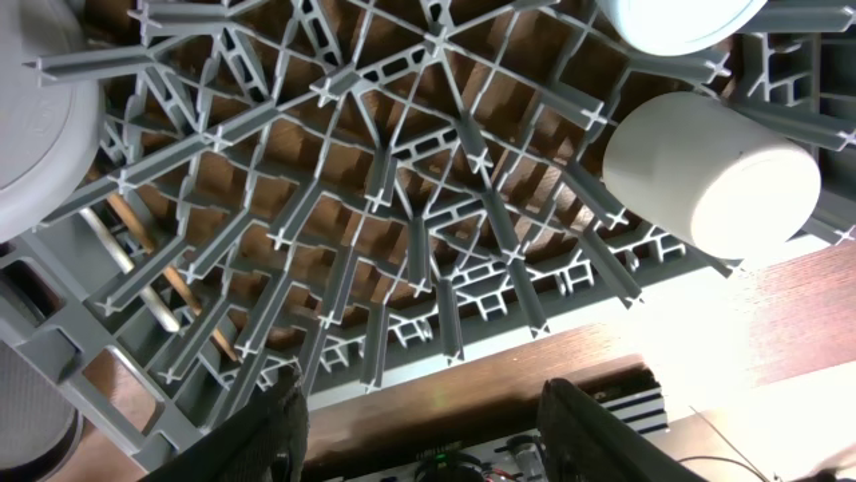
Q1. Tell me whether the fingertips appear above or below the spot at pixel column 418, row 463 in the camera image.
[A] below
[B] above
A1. [B]

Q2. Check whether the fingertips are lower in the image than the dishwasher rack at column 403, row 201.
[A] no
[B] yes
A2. [B]

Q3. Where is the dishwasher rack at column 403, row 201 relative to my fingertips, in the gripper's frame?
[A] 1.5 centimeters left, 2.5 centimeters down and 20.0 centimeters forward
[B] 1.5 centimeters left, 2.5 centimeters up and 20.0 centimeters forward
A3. [A]

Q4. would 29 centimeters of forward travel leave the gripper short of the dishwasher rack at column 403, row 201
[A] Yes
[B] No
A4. [B]

